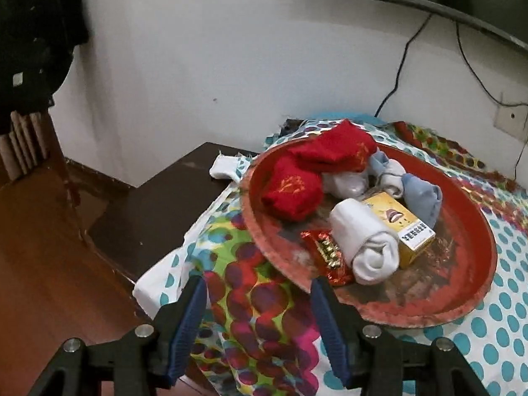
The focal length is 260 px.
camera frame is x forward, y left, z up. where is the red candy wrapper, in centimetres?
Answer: (22.6, -6.1, -3.7)
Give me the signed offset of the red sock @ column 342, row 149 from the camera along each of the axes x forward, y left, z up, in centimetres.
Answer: (26.5, -9.2, 6.9)
